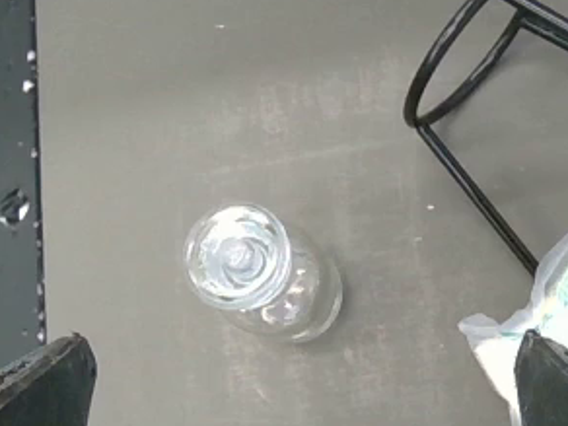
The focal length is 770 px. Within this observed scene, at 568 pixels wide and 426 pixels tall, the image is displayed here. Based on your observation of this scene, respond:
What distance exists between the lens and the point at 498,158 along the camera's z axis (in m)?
0.34

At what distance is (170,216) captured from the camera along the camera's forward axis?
1.221 feet

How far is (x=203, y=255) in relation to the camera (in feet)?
0.88

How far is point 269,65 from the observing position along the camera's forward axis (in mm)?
380

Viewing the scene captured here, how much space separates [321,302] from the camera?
31.6 cm

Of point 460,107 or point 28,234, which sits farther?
point 28,234

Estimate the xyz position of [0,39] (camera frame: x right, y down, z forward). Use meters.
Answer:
(-0.151, -0.092, 0.420)

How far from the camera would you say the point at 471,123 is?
0.35m

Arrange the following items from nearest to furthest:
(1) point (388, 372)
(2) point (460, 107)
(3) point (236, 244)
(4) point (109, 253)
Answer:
(3) point (236, 244)
(1) point (388, 372)
(2) point (460, 107)
(4) point (109, 253)

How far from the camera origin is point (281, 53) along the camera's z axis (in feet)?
1.25

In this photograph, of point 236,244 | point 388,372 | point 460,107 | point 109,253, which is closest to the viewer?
point 236,244

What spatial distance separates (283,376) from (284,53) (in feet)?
0.51

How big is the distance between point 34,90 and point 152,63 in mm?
66

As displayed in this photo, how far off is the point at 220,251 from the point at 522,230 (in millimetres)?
141

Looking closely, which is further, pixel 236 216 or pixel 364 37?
pixel 364 37

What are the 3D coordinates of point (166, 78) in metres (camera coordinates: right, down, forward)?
(-0.059, -0.067, 0.392)

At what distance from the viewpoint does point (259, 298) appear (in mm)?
262

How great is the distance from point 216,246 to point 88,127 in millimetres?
159

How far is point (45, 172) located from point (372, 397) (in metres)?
0.20

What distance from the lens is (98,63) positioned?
15.90 inches

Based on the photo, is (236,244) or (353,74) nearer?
(236,244)

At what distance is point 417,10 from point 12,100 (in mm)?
213

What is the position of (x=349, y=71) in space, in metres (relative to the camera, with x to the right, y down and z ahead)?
(0.032, -0.068, 0.369)
